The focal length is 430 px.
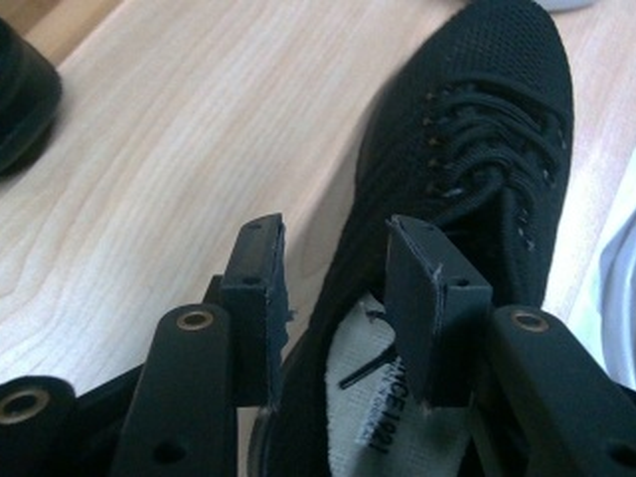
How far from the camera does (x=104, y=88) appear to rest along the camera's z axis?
0.241 m

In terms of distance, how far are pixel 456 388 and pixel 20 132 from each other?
0.706ft

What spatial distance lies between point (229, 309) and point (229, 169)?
0.544 ft

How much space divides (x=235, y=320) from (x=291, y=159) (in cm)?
17.0

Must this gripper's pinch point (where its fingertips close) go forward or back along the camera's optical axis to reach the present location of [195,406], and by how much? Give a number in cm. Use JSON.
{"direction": "back", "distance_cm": 5.7}

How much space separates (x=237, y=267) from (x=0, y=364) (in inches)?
7.01

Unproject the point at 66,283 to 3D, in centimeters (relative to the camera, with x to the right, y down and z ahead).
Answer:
(-12.4, 2.2, 20.6)

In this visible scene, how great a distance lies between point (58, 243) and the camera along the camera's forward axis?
8.33 inches

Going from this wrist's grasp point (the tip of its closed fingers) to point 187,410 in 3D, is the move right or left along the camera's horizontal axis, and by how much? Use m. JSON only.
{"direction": "left", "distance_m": 0.021}

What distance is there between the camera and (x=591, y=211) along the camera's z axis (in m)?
0.245

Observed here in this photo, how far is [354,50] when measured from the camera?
0.265 m

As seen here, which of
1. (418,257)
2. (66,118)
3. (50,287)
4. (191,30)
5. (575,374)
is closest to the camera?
(575,374)

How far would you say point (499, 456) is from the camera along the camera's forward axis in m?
0.069

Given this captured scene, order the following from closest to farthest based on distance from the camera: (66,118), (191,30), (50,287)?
(50,287), (66,118), (191,30)

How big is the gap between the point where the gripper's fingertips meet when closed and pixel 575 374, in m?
0.062

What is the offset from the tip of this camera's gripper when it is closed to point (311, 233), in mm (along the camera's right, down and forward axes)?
(-8, -5, 113)

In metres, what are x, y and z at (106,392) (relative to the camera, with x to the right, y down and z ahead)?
(-0.031, 0.023, 0.062)

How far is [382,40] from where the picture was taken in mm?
269

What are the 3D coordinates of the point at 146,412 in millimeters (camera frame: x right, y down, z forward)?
(-22, 22, 53)

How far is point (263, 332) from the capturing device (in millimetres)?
79

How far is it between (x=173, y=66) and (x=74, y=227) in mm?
110

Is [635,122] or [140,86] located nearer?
[140,86]

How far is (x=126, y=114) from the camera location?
0.237 metres

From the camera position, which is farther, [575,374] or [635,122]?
[635,122]

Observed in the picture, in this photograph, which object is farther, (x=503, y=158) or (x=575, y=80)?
(x=575, y=80)

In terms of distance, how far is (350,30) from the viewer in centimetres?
26.9

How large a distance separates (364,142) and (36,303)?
7.24 inches
